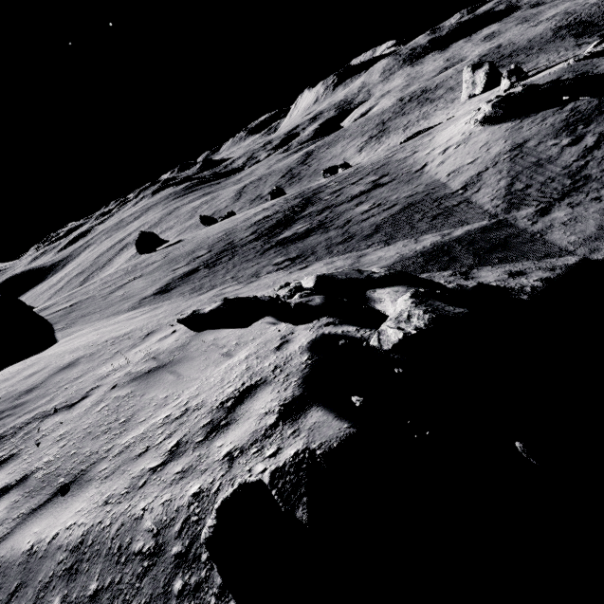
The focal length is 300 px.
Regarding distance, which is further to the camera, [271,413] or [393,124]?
[393,124]

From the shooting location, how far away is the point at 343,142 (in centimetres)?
7058

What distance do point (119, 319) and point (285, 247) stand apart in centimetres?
763

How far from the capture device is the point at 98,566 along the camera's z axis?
7.48 ft

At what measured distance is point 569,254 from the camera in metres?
7.98

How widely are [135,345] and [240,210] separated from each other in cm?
5610

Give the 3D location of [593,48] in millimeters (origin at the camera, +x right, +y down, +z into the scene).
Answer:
(27498, -23933, 28551)

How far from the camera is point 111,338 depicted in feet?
29.6

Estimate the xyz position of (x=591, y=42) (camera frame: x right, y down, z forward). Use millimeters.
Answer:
(46982, -42237, 49097)

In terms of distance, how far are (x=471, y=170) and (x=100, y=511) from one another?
1794 cm

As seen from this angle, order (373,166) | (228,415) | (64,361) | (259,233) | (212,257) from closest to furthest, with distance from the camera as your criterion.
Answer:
(228,415)
(64,361)
(212,257)
(259,233)
(373,166)

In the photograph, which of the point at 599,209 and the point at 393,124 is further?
the point at 393,124

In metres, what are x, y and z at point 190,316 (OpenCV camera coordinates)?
(-1.45, 0.18, 3.93)

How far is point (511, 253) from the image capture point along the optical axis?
27.8 ft

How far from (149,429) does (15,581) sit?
1.68m

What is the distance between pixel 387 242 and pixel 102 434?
10639mm

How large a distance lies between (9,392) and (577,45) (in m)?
82.4

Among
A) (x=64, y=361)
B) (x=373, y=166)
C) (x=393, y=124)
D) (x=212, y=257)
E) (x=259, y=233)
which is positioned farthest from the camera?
(x=393, y=124)

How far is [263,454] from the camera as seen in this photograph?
240 centimetres

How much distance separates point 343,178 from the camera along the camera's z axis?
23425 mm

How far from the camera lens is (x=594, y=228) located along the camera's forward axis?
8683 mm

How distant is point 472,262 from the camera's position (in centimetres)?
834

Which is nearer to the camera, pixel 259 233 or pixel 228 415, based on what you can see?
pixel 228 415
